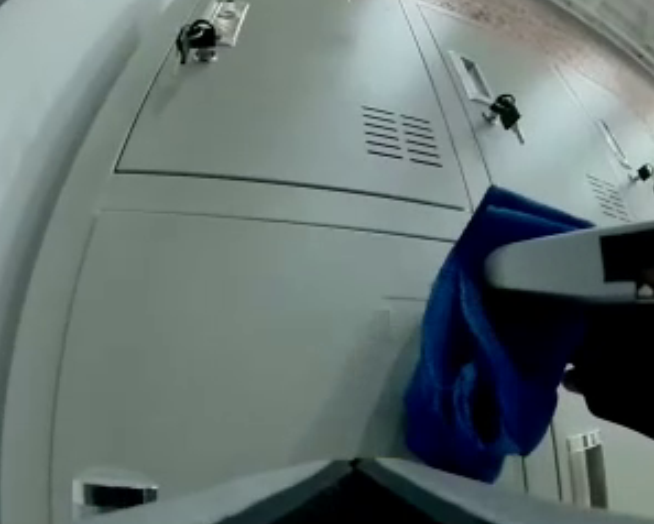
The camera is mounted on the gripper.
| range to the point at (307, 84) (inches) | 11.0 |
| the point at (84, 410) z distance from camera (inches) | 5.2 |
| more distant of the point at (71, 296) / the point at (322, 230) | point at (322, 230) |
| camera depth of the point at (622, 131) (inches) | 18.3 |
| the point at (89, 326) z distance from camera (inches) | 6.0 |
